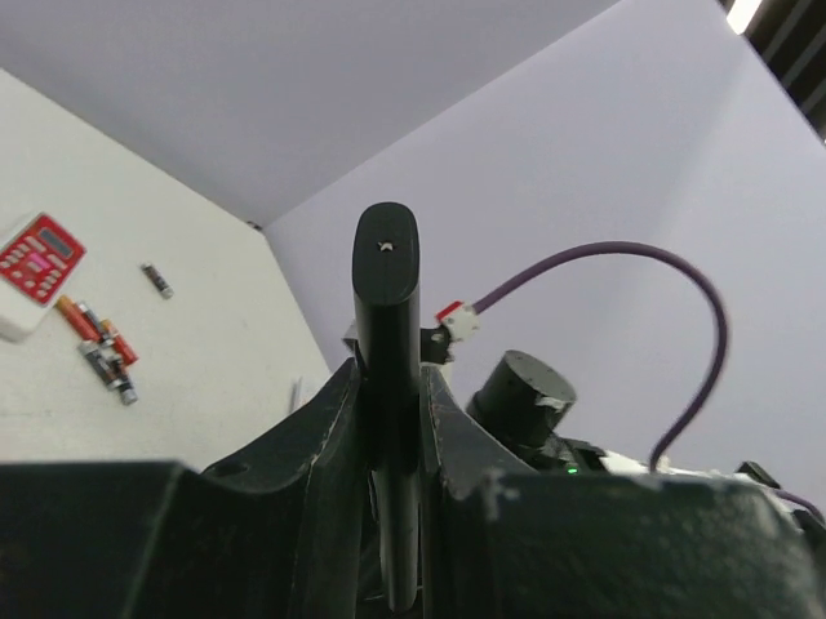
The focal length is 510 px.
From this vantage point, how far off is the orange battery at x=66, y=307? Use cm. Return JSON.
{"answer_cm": 39.4}
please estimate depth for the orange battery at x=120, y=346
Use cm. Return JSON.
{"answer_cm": 42.6}
